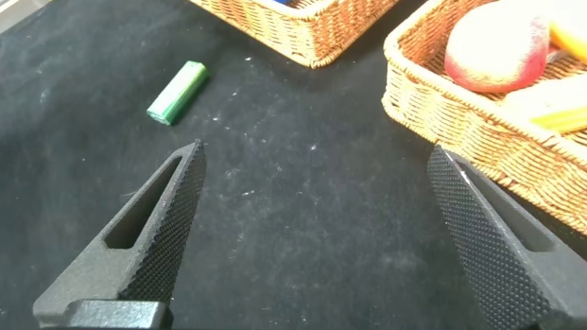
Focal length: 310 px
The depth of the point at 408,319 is 20.5 cm.
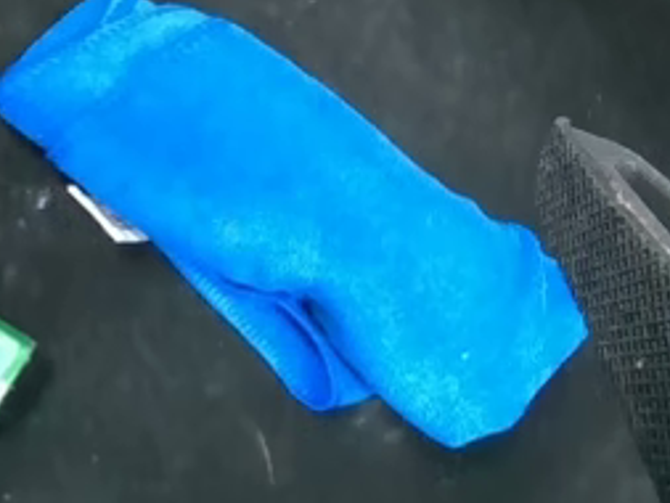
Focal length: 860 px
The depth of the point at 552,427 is 34.4 cm.
